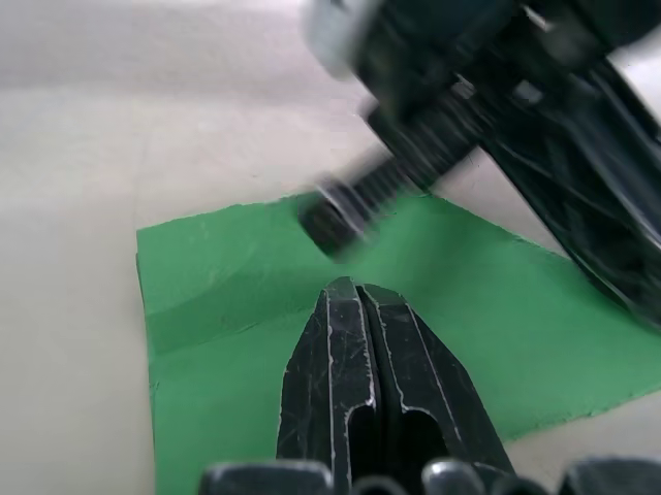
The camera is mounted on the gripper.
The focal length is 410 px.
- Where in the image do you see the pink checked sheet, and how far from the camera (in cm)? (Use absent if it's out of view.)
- absent
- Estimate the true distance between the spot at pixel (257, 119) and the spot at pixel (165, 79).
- 4.9 cm
